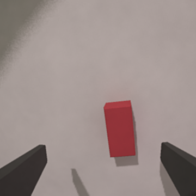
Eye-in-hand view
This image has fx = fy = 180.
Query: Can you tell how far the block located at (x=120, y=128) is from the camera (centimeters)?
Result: 15.5
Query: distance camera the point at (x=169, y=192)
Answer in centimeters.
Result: 18.6
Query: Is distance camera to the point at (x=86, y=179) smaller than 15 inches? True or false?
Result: true
